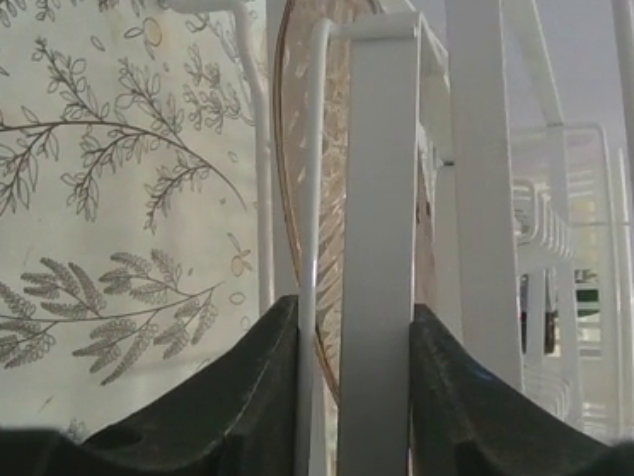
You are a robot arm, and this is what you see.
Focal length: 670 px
[INFO] pixel (89,272) camera distance: 18.6 cm
[INFO] pixel (507,365) camera distance: 16.2 cm
[INFO] pixel (357,222) camera distance: 13.1 cm
[INFO] pixel (125,458) camera distance: 6.7 cm
